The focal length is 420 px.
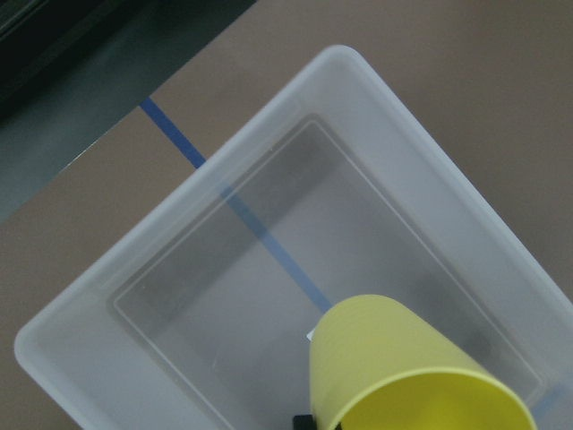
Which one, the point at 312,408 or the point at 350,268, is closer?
the point at 312,408

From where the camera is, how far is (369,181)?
1.090 feet

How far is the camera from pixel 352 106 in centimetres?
27.0

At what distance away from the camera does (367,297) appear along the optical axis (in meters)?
0.205

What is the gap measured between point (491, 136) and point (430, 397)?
235 mm

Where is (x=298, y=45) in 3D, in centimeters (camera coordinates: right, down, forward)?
(0.9, -13.5, 32.7)

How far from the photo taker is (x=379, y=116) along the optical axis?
0.253m

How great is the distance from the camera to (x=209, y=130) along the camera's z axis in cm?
32.2

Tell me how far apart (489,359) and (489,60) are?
0.247 m

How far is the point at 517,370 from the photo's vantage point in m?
0.347

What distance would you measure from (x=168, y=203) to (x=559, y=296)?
22.8cm

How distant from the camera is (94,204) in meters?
0.314

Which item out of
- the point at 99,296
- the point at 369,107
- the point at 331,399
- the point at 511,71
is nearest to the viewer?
the point at 331,399

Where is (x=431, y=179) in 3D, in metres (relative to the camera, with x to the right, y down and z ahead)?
(0.090, -0.023, 0.258)

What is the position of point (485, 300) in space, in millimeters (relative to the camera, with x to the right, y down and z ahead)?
(162, 68, 338)

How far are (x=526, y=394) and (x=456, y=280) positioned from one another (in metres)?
0.116

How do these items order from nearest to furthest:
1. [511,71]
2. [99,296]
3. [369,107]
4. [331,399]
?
[331,399]
[369,107]
[99,296]
[511,71]

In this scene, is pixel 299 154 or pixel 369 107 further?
pixel 299 154

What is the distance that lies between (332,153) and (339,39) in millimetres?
91

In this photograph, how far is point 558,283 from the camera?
351mm

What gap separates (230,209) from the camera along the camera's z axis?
12.70 inches

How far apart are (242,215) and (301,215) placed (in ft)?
0.152
